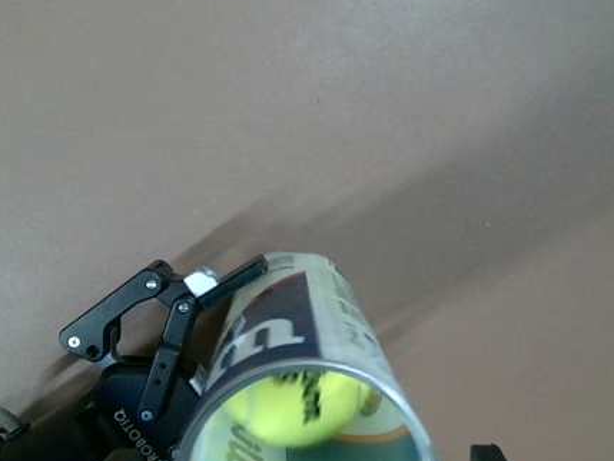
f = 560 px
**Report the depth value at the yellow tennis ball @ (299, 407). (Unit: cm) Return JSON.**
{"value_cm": 21.7}

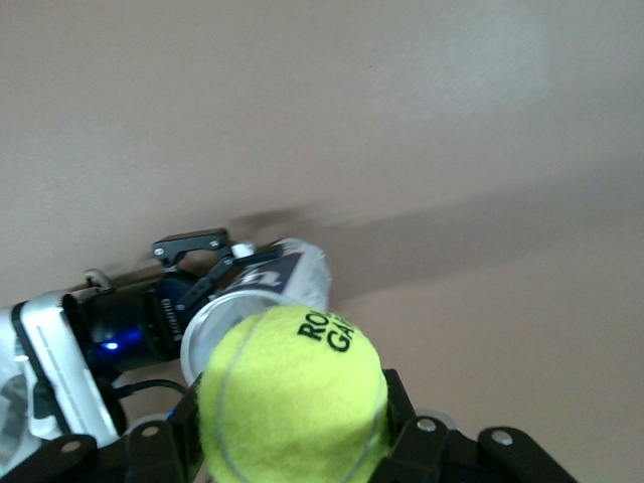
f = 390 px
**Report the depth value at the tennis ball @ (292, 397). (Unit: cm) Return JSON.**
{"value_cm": 11.5}

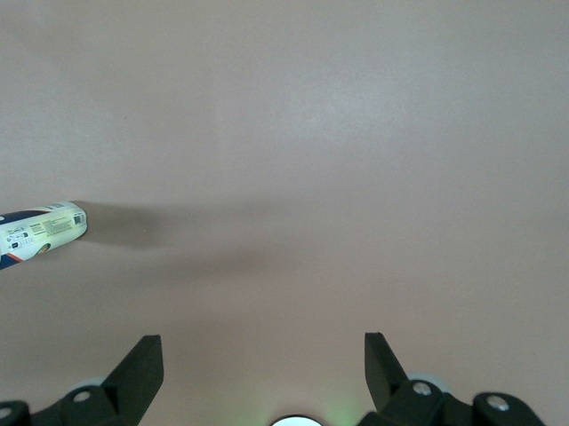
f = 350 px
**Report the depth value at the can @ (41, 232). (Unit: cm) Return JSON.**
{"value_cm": 51.0}

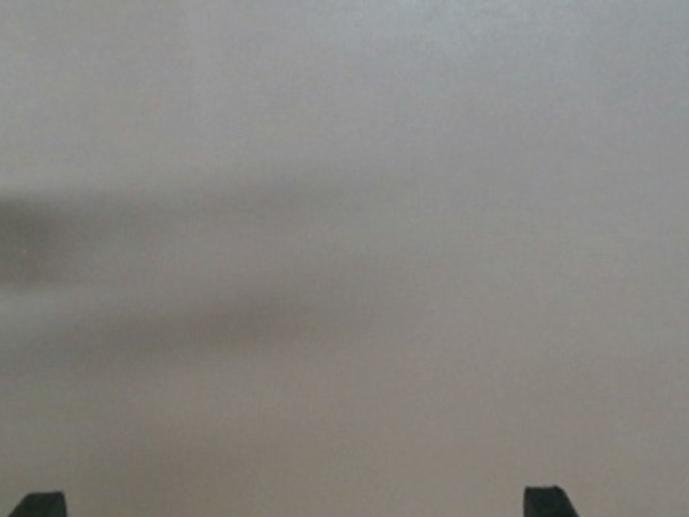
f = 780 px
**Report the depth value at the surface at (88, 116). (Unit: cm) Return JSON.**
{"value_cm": 61.1}

